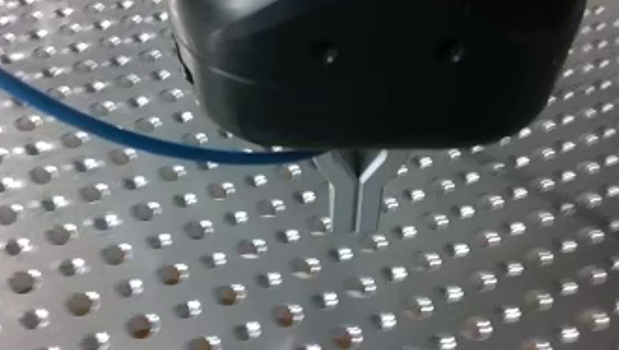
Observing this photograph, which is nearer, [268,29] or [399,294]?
[268,29]

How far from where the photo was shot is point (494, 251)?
8.29 inches

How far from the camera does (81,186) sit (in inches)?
8.08

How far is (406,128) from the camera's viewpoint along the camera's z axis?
0.290 feet

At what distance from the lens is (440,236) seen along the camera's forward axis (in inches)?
8.34

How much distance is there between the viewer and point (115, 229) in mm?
195

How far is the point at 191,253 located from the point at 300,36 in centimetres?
13.1

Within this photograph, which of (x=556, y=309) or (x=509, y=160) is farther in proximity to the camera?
(x=509, y=160)

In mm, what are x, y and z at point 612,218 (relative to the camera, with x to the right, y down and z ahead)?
(123, 17, 230)

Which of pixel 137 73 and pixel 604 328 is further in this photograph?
pixel 137 73

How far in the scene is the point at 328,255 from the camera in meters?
0.199

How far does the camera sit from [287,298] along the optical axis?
0.608ft

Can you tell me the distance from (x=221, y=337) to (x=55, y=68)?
14.8 centimetres

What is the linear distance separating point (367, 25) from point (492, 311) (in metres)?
0.146

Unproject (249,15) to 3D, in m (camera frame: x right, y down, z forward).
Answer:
(-0.008, -0.021, 0.074)

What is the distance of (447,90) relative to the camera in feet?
0.273

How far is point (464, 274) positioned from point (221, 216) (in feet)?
0.293
